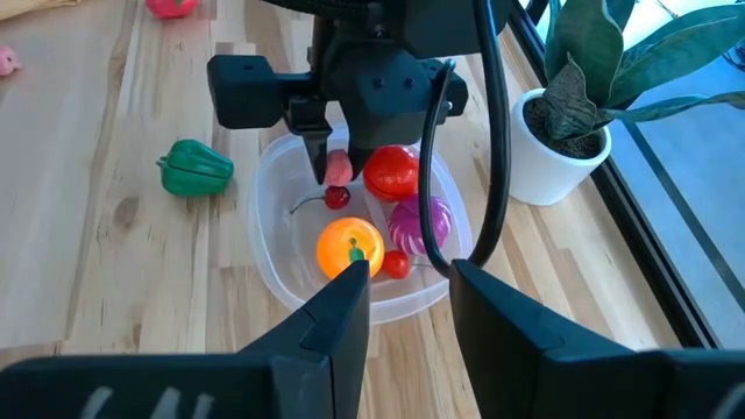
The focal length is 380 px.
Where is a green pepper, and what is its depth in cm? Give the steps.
Location: (194, 169)
Opposite edges: (179, 194), (208, 148)
Apparent size = √((208 − 179)² + (194 − 148)²) = 54 px
True size ≈ 4.5 cm
Depth = focal length × true size / apparent size = 380 × 4.5 / 54 = 31.7 cm
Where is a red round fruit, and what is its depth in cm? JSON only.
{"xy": [397, 265], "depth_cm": 31.4}
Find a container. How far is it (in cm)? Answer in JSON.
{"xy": [283, 233], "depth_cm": 33.3}
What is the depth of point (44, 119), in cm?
34.3
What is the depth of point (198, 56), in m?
0.417
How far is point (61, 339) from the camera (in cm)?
26.2
